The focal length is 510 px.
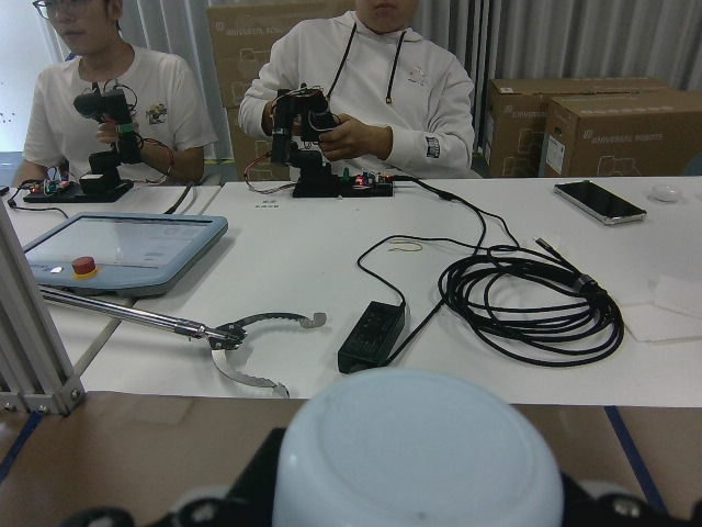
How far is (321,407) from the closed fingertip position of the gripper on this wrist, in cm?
4.7

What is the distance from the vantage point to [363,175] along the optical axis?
1.027 meters

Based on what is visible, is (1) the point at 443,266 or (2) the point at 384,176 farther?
(2) the point at 384,176

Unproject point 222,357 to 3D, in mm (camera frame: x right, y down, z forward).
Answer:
(-150, 107, 582)

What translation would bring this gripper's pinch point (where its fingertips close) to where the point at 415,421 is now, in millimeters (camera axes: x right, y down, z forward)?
(3, -20, -39)

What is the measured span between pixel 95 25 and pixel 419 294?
103.9 centimetres

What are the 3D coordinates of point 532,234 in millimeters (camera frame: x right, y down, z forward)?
(291, -47, 829)

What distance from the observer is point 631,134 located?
2332mm

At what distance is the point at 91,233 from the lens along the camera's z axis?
839mm

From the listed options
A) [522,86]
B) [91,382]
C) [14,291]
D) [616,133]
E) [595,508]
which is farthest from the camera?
[522,86]

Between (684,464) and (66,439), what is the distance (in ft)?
1.565

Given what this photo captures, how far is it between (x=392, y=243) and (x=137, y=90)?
0.869 metres

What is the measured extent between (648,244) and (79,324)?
32.69 inches

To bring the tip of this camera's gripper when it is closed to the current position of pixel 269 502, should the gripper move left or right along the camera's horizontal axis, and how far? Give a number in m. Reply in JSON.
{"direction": "left", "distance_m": 0.032}

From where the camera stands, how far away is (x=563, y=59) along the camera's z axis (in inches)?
117.31

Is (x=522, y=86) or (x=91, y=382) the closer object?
(x=91, y=382)

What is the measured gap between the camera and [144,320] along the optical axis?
623 mm

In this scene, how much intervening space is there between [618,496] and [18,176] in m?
1.590

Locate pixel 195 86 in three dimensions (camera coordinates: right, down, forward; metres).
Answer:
(-0.433, -0.487, 1.401)

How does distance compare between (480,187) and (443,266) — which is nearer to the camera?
(443,266)

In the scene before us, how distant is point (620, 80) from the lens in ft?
9.405

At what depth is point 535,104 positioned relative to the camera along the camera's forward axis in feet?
8.816

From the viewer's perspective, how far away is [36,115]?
134.7 centimetres

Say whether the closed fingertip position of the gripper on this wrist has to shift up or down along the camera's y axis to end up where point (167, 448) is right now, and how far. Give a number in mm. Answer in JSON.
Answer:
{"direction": "down", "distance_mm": 88}

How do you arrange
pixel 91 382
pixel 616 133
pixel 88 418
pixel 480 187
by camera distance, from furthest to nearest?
1. pixel 616 133
2. pixel 480 187
3. pixel 91 382
4. pixel 88 418

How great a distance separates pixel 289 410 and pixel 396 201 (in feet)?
1.980

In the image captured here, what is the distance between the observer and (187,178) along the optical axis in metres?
1.373
